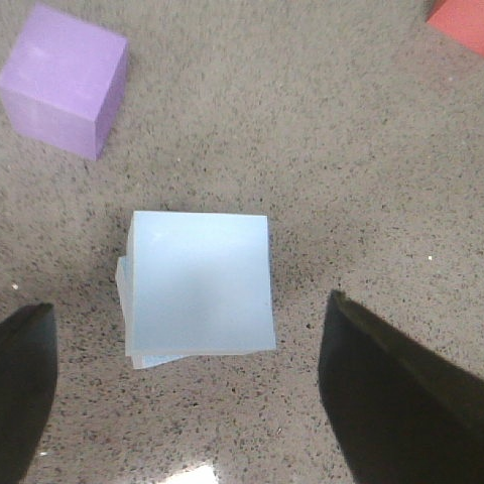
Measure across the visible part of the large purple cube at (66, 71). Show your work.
Actual span ≈ 8.0 cm
Edges: (40, 139), (86, 23)
Apparent span = √((86 - 40)² + (139 - 23)²) = 125 px
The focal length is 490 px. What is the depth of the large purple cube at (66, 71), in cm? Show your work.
Distance = focal length · actual span / apparent span = 490 · 8.0 / 125 = 31.4 cm
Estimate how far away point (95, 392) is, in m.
0.301
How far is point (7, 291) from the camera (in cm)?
30.9
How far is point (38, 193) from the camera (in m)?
0.330
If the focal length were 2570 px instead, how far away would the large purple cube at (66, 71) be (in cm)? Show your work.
Distance = focal length · actual span / apparent span = 2570 · 8.0 / 125 = 164.5 cm
